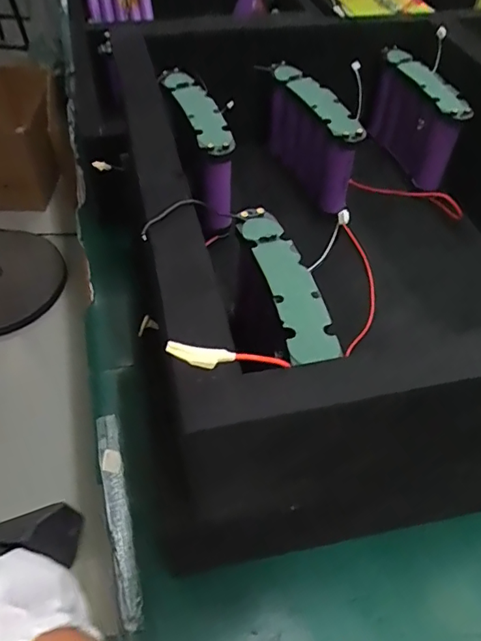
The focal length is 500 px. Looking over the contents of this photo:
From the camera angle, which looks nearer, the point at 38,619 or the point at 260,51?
the point at 38,619

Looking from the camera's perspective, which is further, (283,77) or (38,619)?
(283,77)

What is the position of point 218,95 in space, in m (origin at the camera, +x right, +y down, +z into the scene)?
(-0.018, -0.184, 0.411)

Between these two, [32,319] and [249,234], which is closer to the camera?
[249,234]

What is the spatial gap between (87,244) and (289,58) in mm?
273

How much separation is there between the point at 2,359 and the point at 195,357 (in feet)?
4.560

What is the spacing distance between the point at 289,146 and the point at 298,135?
2.0 centimetres

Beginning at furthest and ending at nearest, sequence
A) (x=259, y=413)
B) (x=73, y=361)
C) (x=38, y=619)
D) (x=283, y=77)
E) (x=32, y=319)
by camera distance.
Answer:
(x=73, y=361), (x=32, y=319), (x=283, y=77), (x=38, y=619), (x=259, y=413)

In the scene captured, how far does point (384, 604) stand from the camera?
343 mm

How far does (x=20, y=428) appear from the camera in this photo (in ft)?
5.231

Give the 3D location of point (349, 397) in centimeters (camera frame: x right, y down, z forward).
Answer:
(4.0, 2.9, 18.5)

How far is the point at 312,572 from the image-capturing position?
13.92 inches

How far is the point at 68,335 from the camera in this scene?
139.1 cm

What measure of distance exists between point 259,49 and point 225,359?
1.034 feet

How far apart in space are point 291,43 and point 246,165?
10.8 centimetres

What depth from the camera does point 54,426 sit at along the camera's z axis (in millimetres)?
1623

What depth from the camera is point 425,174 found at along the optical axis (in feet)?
1.357

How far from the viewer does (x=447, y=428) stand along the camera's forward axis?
0.229 meters

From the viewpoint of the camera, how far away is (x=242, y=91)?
1.390 feet

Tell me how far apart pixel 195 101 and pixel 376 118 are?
189mm

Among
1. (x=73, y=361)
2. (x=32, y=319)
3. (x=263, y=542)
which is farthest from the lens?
(x=73, y=361)

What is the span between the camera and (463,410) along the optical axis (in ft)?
0.711

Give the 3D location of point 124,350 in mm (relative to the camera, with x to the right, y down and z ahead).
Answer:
(-106, 27, 457)
